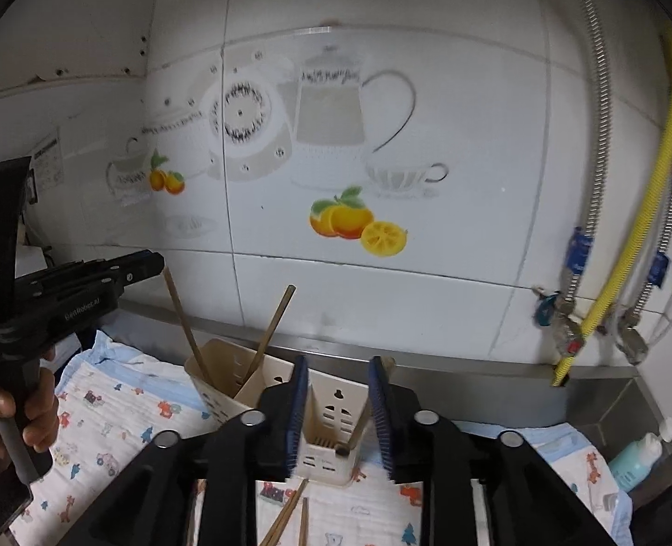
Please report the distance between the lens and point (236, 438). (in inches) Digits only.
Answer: 2.6
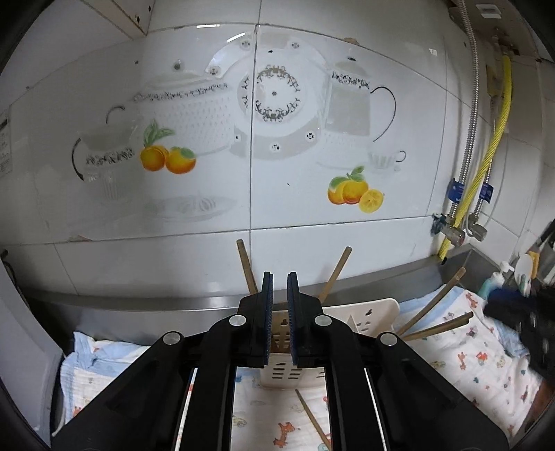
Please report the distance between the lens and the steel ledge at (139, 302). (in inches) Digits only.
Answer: 10.4
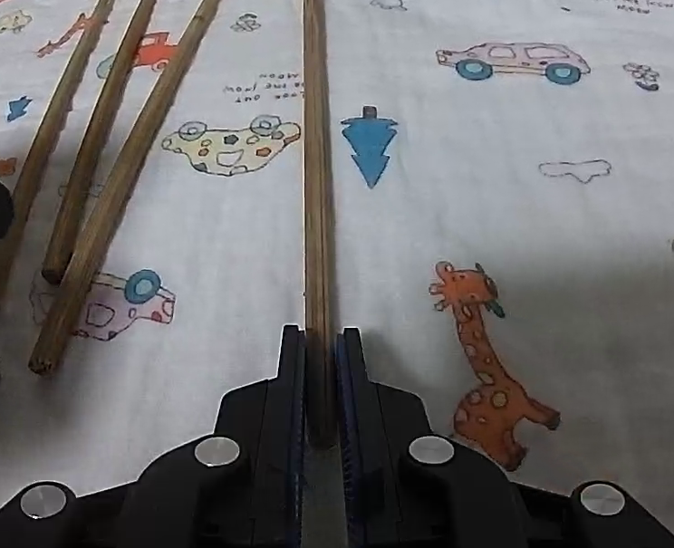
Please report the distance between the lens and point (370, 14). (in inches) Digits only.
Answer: 8.5
